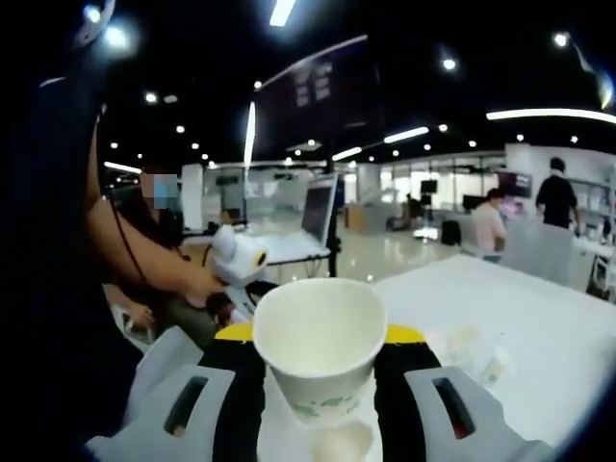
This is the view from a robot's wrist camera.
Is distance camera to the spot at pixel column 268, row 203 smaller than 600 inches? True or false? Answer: True.
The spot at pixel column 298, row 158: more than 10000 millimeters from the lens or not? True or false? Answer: False.
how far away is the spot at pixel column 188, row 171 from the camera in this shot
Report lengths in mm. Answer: 5230 millimeters.
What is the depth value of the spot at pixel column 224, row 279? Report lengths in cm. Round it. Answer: 27 centimeters.
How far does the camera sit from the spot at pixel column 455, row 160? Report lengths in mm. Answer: 4608 millimeters.
